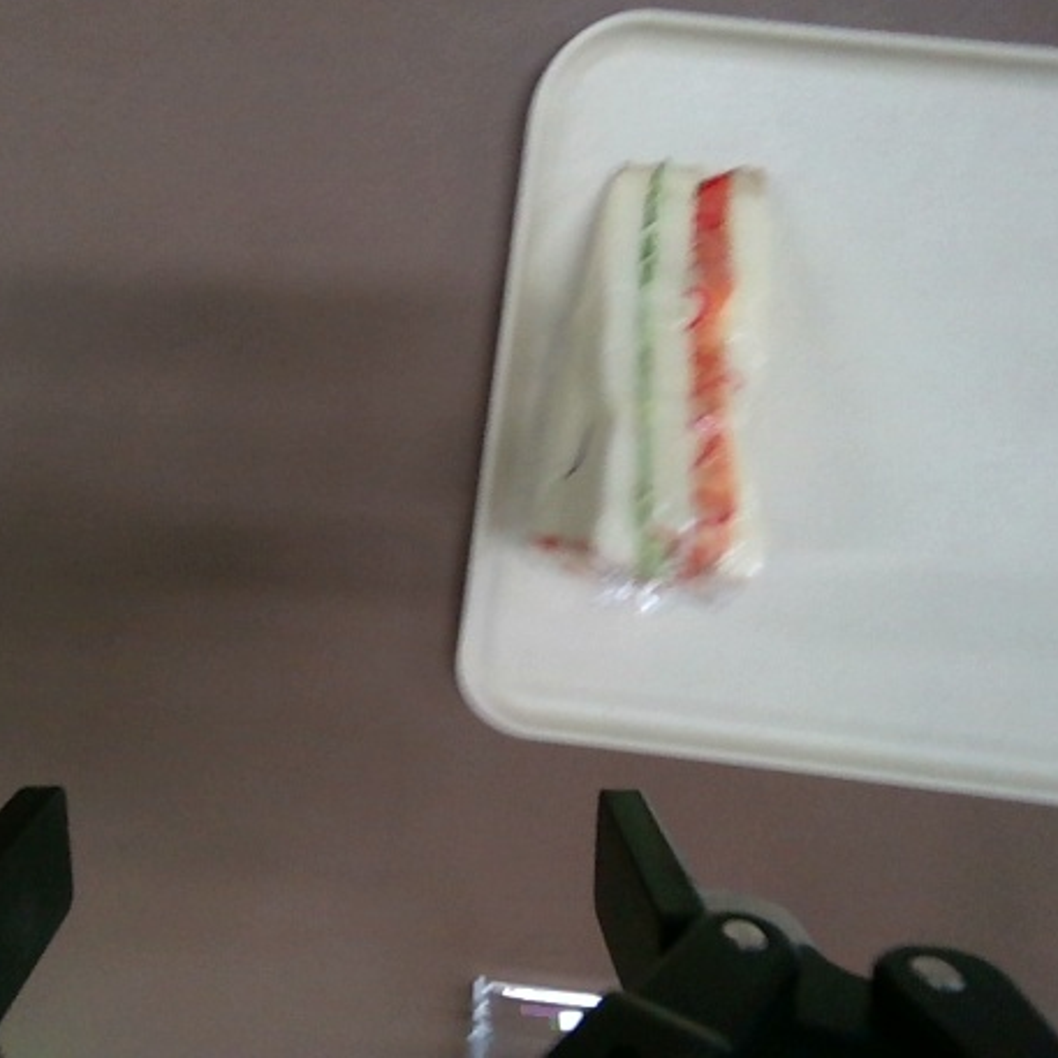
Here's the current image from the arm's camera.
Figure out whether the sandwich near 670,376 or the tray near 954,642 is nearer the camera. the sandwich
